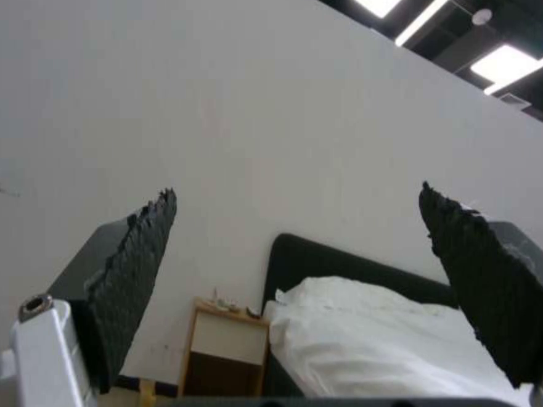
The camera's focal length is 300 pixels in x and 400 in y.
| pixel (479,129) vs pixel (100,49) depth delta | 0.67 m |
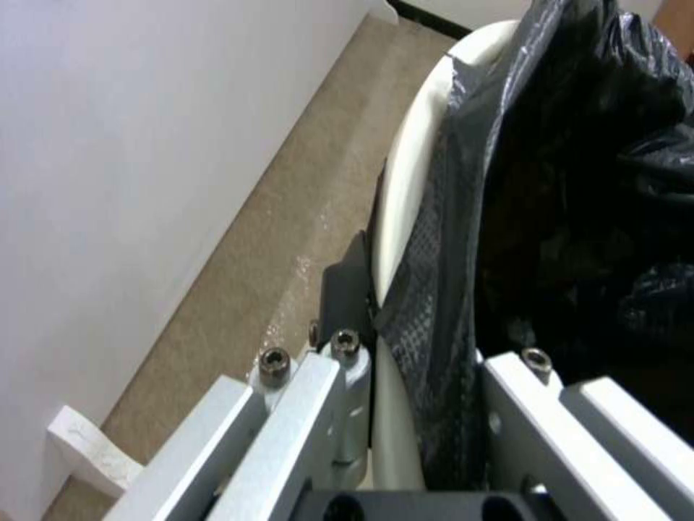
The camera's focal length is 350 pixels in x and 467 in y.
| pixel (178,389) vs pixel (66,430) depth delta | 0.14 m |
